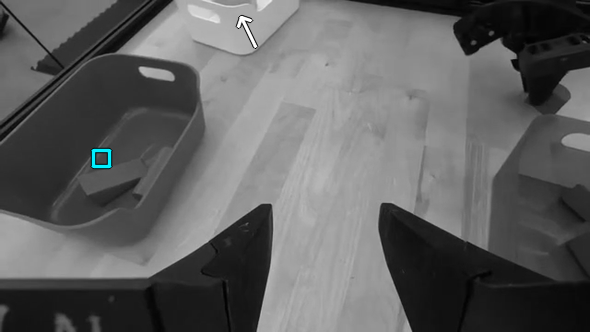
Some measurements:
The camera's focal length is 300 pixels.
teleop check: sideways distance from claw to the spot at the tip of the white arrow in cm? left by 8.7
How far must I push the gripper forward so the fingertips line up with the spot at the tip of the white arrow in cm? 35.3
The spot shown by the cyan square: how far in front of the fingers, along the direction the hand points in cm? 23.9
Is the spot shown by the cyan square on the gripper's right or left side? left
